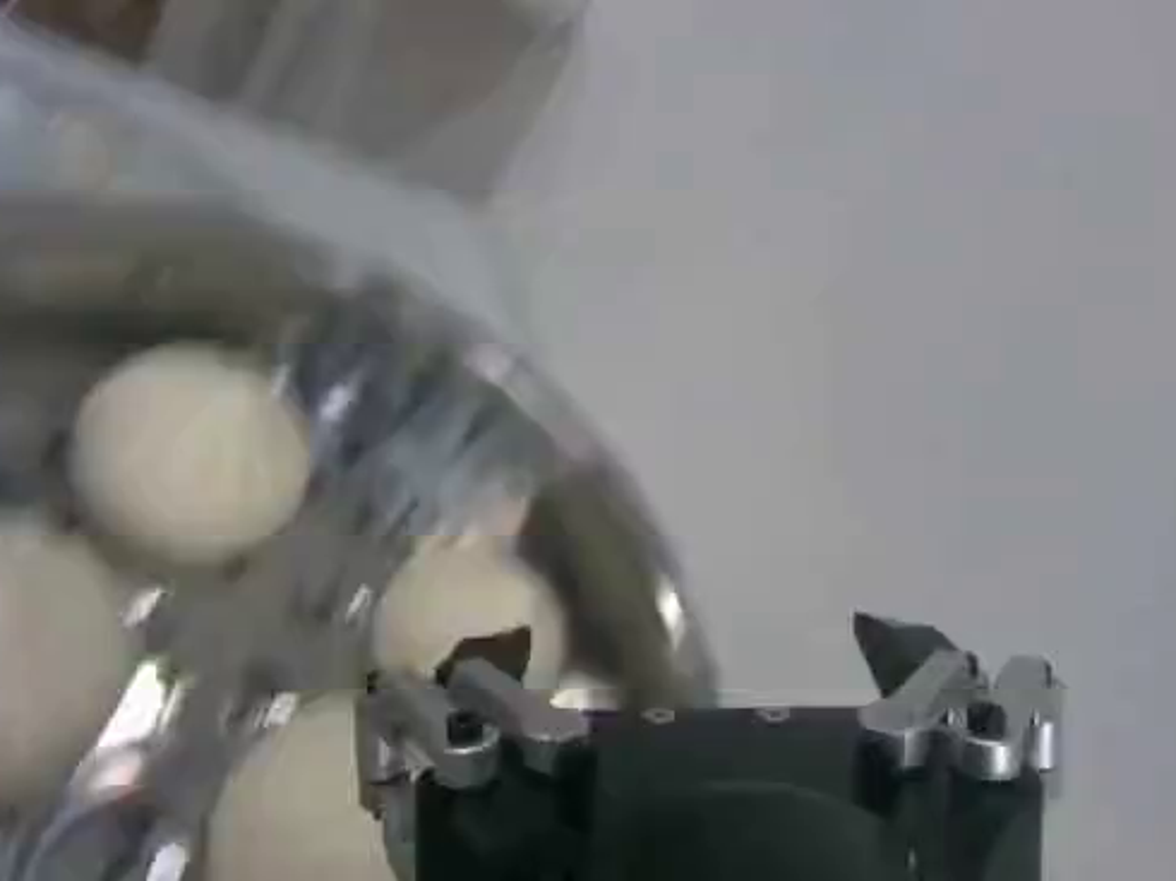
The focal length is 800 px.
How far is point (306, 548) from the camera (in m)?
0.301
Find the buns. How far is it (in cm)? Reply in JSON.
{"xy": [190, 450], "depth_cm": 25.4}
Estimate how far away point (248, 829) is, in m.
0.225
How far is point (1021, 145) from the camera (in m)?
0.431
